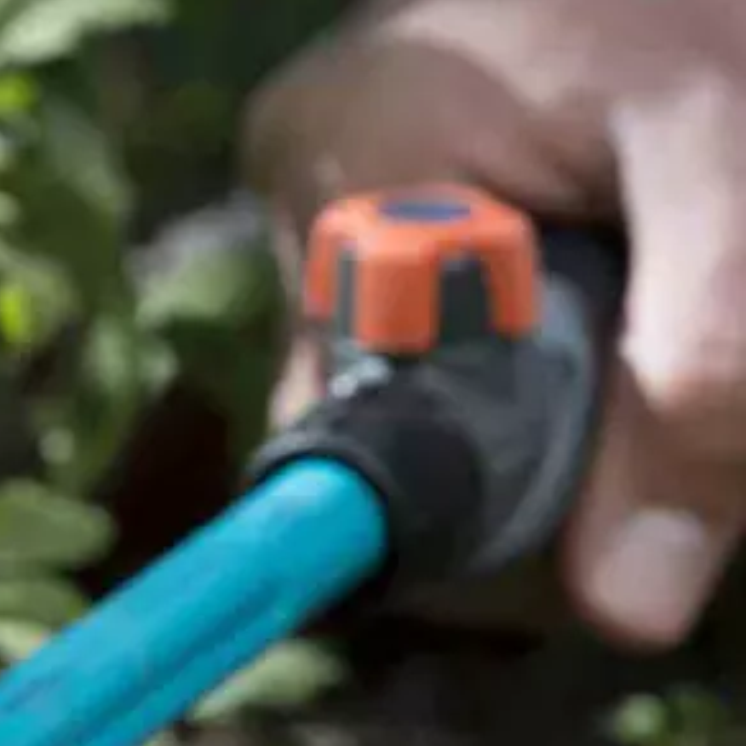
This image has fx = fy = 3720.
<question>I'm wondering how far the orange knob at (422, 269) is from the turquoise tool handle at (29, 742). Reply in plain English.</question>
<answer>Close to 121 millimetres.</answer>
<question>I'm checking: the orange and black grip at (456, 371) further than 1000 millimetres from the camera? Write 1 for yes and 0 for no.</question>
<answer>0</answer>
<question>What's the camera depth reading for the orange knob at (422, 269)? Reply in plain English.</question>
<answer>572 millimetres from the camera.</answer>
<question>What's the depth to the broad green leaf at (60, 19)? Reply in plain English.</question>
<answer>About 611 millimetres from the camera.</answer>
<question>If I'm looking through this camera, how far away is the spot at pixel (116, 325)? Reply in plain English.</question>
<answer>The spot at pixel (116, 325) sits about 655 millimetres away.</answer>
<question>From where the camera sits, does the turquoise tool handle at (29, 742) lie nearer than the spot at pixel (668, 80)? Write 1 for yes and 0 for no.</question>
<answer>1</answer>
